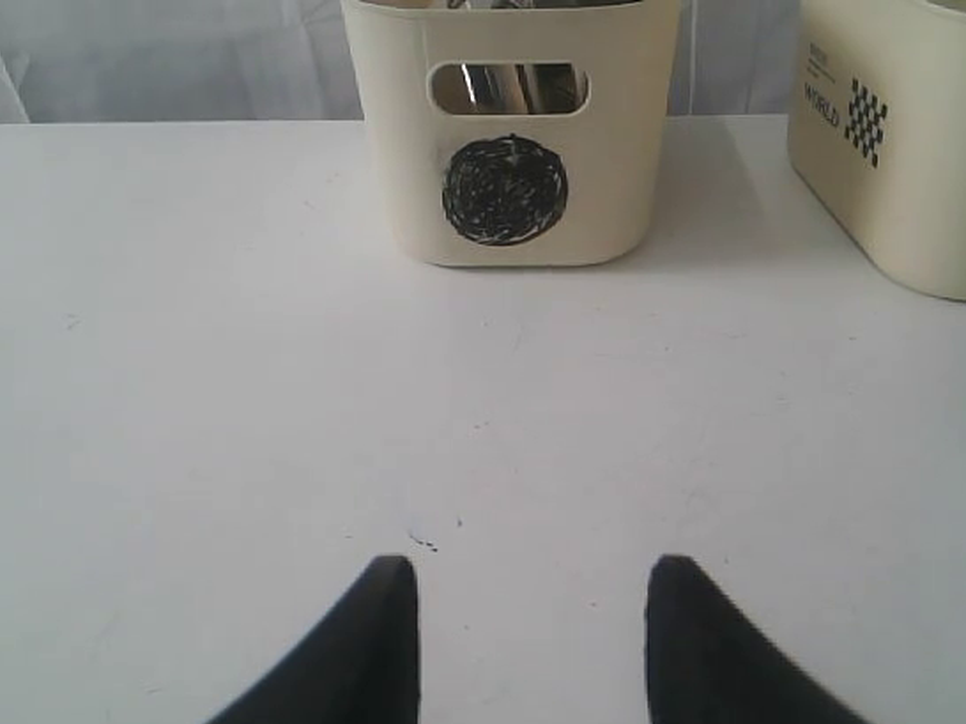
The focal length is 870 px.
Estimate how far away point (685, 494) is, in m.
0.35
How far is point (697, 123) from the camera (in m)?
0.68
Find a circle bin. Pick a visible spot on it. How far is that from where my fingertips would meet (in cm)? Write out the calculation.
Where the fingertips would meet: at (533, 617), depth: about 12.0 cm
Circle bin: at (482, 190), depth: about 46.1 cm
Ahead = object depth - fingertip depth = 46.1 - 12.0 = 34.1 cm
Right of the fingertips: about -2.3 cm
Down from the fingertips: about -13.5 cm
Total distance = sqrt(ahead^2 + right^2 + down^2) = sqrt(34.1^2 + (-2.3)^2 + (-13.5)^2) = 36.7 cm
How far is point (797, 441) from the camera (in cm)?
37.8
